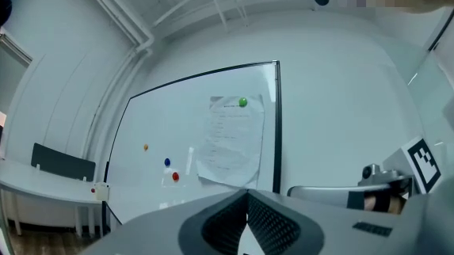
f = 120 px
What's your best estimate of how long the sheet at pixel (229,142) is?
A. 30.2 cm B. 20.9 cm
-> A
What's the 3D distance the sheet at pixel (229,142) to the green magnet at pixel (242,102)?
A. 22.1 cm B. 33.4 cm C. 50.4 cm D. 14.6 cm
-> D
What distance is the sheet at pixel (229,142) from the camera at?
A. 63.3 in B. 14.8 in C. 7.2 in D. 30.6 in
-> B
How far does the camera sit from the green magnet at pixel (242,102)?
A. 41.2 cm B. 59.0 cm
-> A
